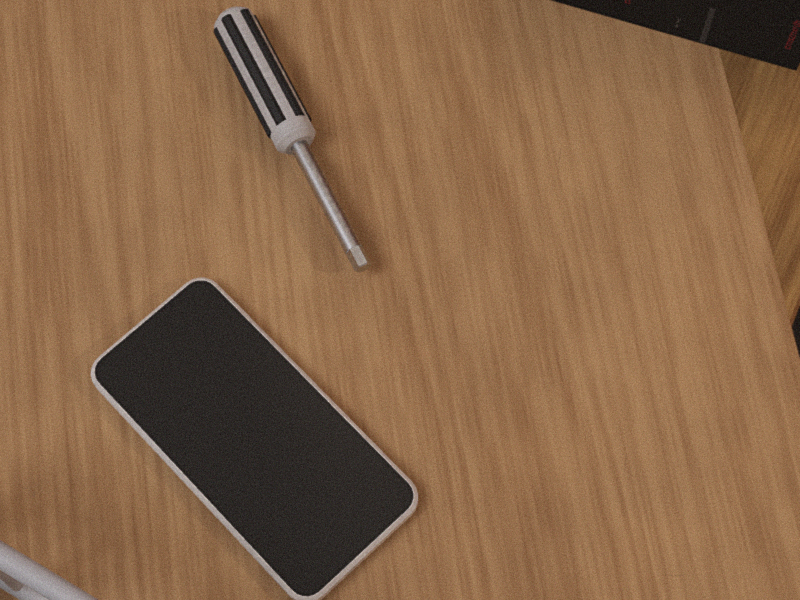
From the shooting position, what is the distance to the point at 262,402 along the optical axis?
0.72 metres

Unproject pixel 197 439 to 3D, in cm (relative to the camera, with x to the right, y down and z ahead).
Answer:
(-8.9, 6.1, 71.6)

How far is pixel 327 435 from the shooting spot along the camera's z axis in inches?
28.22

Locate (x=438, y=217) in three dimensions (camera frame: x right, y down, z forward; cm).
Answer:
(1.8, -3.9, 76.5)

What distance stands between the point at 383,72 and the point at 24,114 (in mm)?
175

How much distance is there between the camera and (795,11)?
29.48 inches

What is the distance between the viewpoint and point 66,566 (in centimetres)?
70.4

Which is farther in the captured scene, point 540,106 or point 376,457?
point 540,106

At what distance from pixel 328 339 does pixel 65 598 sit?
200mm

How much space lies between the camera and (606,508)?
2.338 feet

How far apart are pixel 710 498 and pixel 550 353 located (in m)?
0.10

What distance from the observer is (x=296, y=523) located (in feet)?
2.30

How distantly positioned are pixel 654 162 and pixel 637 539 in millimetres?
183

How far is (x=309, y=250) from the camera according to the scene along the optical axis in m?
0.76

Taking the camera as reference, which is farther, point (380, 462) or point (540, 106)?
point (540, 106)

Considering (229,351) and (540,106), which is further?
(540,106)

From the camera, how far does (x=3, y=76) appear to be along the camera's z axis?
794mm
